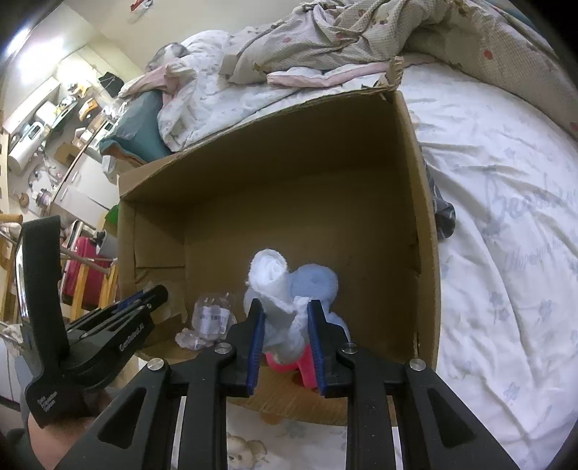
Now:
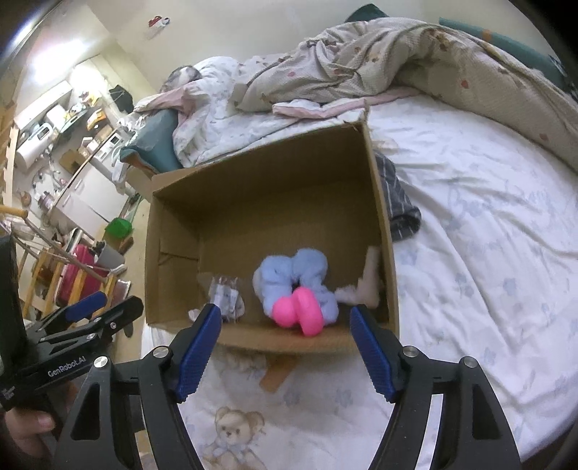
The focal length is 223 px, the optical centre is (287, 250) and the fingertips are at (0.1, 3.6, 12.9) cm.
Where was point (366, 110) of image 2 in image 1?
[394, 74]
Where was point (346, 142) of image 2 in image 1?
[367, 114]
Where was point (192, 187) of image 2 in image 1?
[174, 178]
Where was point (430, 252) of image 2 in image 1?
[464, 262]
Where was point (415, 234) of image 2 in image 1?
[447, 238]
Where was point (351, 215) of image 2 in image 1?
[372, 213]
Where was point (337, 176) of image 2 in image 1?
[352, 160]
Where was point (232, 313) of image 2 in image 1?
[223, 336]
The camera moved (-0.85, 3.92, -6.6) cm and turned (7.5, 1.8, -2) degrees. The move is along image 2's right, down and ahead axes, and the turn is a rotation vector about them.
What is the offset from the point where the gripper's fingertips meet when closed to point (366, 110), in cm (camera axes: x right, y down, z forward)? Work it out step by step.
In image 1: (394, 74)
Lens distortion: too large to triangulate
Estimated depth: about 16.7 cm
Right of the camera: about 7.3 cm
Down from the camera: about -12.9 cm
Offset = (right, down, depth) - fingertips = (7.3, -12.9, 16.7) - (0.1, 3.6, 12.9) = (7.2, -16.5, 3.8) cm
Between the fingers? no
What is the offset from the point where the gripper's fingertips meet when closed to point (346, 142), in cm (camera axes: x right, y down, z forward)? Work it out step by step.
In image 1: (367, 114)
Lens distortion: too large to triangulate
Estimated depth: about 19.0 cm
Right of the camera: about 5.7 cm
Down from the camera: about -10.3 cm
Offset = (right, down, depth) - fingertips = (5.7, -10.3, 19.0) - (0.1, 3.6, 12.9) = (5.6, -13.9, 6.1) cm
Between the fingers? no
